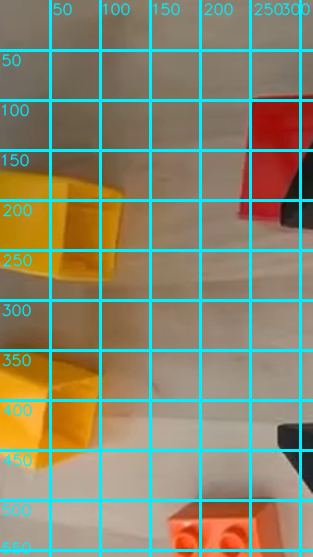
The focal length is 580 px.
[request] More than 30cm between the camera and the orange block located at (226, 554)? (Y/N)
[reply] N
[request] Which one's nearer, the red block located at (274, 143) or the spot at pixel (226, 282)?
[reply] red block located at (274, 143)
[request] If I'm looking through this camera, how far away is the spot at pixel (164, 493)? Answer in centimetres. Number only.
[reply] 20.3
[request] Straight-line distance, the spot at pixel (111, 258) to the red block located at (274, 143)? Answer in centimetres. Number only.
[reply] 8.0
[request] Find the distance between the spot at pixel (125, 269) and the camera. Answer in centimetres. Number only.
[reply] 21.3
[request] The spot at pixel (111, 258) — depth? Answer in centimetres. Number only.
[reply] 21.4
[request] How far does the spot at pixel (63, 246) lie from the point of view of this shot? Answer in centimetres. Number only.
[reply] 19.0
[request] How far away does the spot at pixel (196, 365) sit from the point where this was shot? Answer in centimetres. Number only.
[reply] 19.8
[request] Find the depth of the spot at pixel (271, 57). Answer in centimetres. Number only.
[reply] 18.8
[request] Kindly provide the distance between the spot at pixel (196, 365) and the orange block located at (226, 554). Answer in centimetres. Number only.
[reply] 6.4
